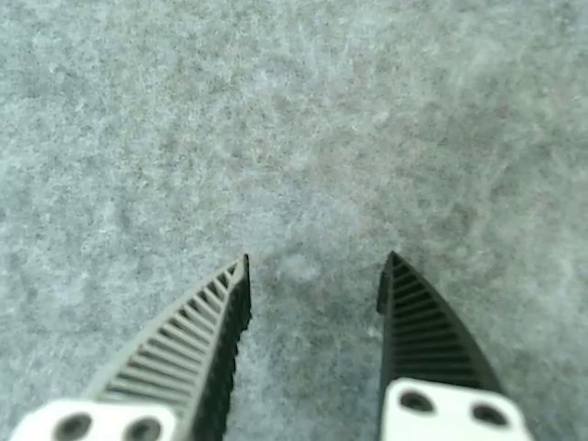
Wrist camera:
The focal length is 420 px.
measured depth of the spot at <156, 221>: 4.5 inches
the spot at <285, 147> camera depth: 4.6 inches
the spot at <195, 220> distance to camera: 4.5 inches
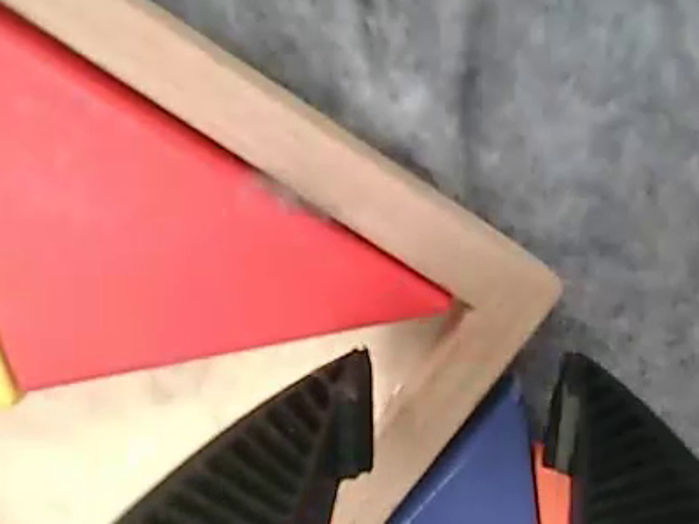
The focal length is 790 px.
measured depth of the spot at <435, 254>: 4.7 inches
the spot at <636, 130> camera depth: 4.7 inches
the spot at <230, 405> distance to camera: 5.4 inches
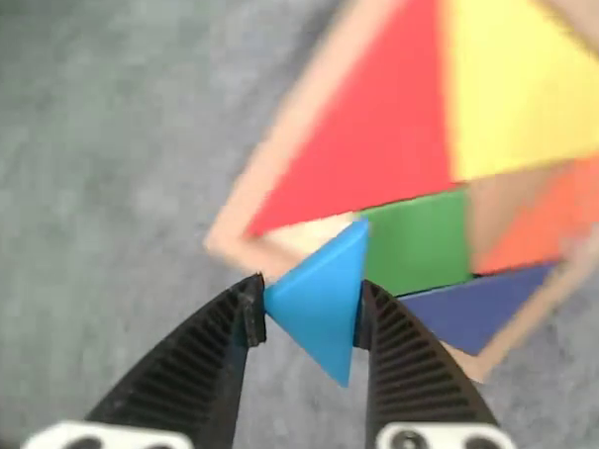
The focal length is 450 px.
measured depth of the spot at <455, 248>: 6.7 inches
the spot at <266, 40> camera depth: 5.6 inches
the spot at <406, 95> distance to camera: 5.7 inches
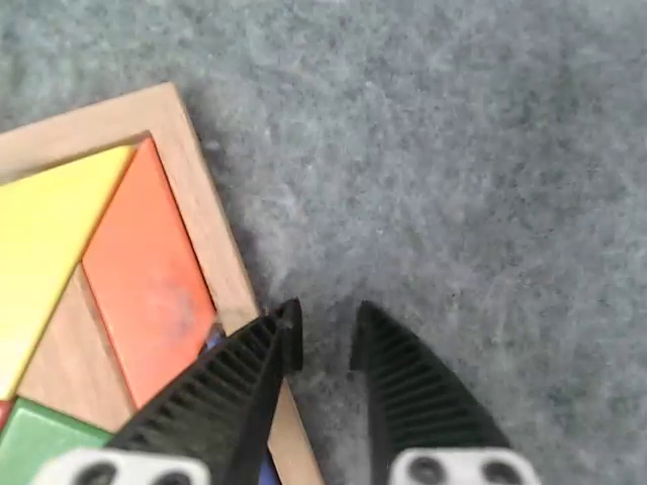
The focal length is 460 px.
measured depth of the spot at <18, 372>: 4.6 inches
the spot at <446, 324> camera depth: 5.3 inches
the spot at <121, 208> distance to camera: 4.8 inches
